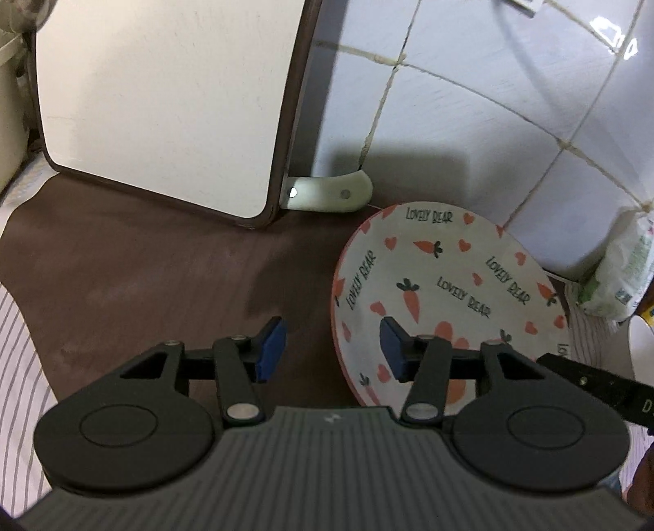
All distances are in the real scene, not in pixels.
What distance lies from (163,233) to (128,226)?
0.033m

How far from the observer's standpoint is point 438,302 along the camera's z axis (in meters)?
0.209

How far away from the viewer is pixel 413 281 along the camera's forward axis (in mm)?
215

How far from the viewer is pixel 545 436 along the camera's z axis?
0.139 feet

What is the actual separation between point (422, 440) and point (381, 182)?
226 mm

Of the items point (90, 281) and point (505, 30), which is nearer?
point (505, 30)

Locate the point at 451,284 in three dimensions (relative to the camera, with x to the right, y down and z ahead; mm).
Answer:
(92, 26, 222)

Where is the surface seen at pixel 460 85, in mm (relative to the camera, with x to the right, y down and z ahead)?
(89, -115, 175)

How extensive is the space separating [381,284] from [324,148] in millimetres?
119

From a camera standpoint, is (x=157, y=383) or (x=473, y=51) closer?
(x=157, y=383)

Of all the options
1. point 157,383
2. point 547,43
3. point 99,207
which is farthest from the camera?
point 99,207

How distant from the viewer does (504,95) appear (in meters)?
0.171

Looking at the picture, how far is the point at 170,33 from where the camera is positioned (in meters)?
0.128

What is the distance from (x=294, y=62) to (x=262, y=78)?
0.020m

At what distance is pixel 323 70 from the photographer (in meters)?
0.188

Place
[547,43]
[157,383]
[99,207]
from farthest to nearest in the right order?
[99,207]
[547,43]
[157,383]

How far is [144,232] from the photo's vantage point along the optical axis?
198 mm

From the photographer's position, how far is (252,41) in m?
0.132

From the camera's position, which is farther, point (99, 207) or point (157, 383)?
point (99, 207)

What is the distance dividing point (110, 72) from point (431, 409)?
10.26 inches

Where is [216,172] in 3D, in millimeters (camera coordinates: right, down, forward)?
(-79, -53, 194)

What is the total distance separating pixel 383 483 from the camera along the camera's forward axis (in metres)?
0.040

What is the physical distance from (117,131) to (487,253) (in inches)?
12.61
